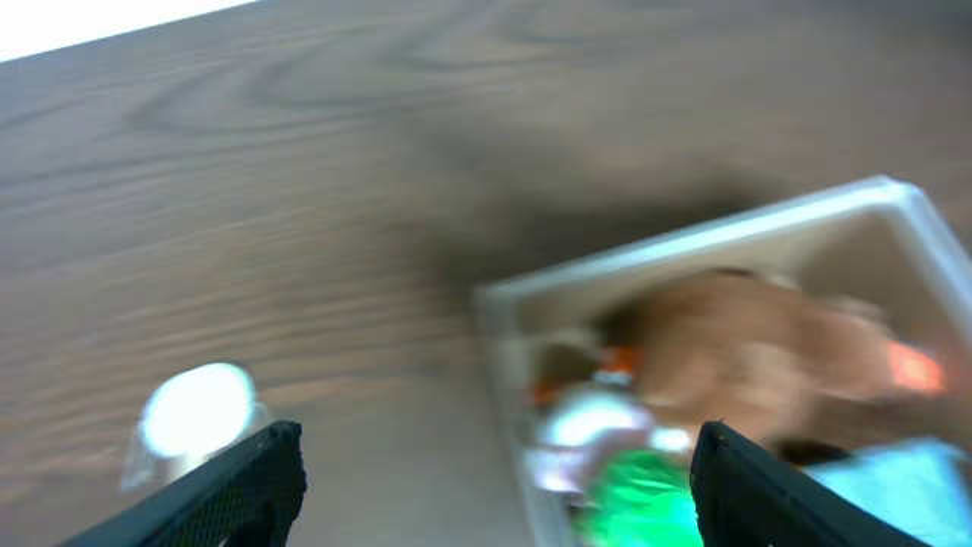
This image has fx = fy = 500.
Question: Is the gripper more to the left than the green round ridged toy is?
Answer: yes

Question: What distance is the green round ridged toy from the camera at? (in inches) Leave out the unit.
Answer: 7.2

